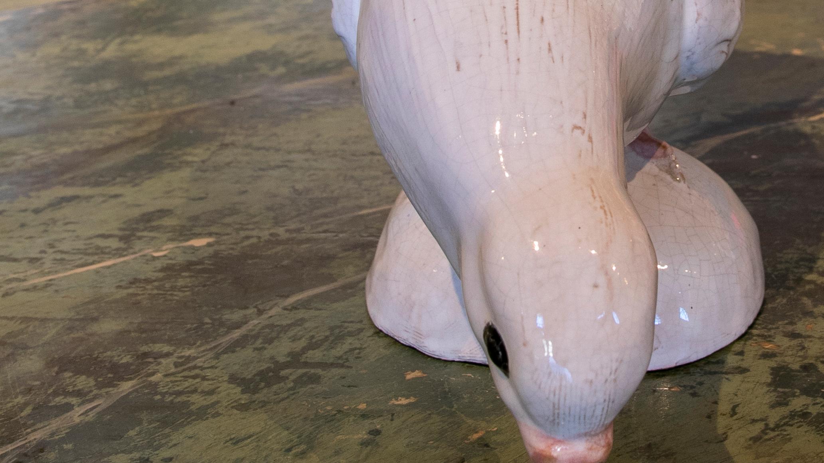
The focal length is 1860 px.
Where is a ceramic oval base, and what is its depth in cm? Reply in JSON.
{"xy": [674, 229], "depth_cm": 56.8}
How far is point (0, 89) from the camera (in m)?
0.654
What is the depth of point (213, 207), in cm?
60.1
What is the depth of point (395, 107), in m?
0.525
